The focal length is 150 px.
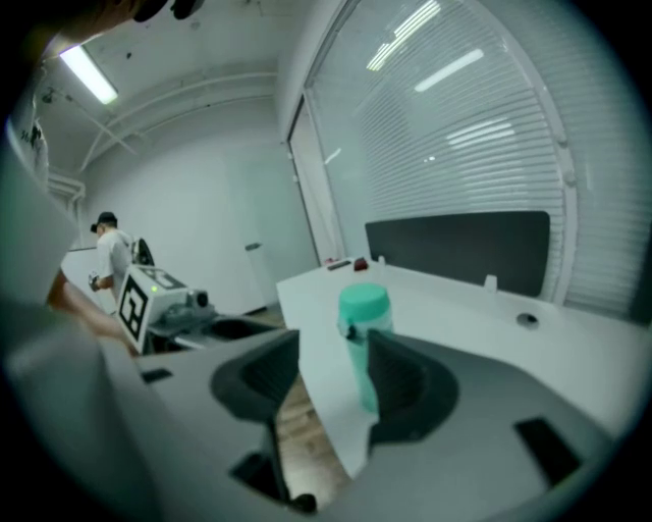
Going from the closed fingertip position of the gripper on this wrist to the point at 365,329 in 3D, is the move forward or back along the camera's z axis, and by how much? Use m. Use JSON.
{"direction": "forward", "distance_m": 0.038}

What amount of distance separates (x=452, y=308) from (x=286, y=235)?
6.590 ft

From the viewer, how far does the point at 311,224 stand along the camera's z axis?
2229mm

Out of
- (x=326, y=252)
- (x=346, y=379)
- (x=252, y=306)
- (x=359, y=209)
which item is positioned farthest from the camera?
(x=326, y=252)

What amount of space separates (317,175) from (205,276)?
2255mm

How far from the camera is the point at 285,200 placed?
2025 millimetres

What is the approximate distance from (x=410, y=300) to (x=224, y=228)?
2.31 m

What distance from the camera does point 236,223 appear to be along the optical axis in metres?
1.96

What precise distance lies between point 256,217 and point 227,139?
141.8 cm

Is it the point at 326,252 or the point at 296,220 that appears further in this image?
the point at 326,252

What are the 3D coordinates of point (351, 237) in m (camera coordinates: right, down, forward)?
(0.181, -0.144, 1.142)

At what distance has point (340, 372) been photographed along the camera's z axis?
0.29 meters

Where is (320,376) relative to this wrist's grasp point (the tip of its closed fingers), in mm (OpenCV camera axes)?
(-10, 216, 184)

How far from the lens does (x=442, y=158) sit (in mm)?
414

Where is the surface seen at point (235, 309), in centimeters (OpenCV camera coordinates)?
(-138.3, 80.1, 203.8)

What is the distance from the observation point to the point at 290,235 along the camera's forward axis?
2103mm

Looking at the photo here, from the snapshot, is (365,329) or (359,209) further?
(359,209)

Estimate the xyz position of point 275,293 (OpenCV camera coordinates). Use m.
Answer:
(-0.748, 0.529, 2.096)

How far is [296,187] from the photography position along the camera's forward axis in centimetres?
205.8

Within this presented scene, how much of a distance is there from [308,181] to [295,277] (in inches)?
70.84

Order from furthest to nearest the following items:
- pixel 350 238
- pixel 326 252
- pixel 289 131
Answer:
pixel 326 252, pixel 289 131, pixel 350 238

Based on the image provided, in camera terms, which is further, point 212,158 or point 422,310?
point 212,158

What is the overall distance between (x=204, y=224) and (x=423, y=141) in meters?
2.49

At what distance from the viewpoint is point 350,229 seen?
113.0 centimetres

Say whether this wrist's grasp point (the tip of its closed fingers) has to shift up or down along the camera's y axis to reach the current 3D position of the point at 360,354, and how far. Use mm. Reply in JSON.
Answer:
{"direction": "down", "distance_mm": 60}

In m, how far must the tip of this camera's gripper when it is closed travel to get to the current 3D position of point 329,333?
0.37

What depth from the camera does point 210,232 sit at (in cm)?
183.7
